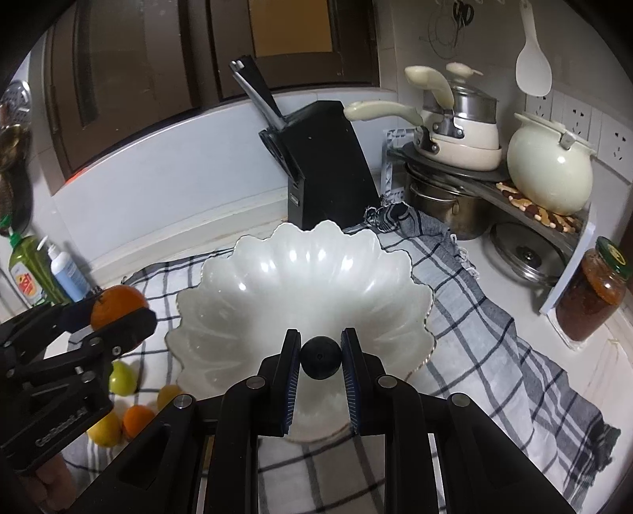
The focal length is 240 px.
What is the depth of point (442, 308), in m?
0.289
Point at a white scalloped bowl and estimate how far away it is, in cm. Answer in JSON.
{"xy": [324, 280], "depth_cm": 33.9}
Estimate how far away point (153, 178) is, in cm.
35.7
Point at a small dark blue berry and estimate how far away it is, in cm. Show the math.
Location: (319, 356)
Edge pixels: (311, 338), (330, 376)
Size in the image = √((330 - 311)² + (376 - 338)²) = 42 px
Physical size ≈ 2.1 cm
Distance = focal length × physical size / size in the image = 240 × 2.1 / 42 = 12.0 cm
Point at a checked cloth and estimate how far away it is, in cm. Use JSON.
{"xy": [480, 358], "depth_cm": 23.3}
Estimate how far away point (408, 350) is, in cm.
21.6
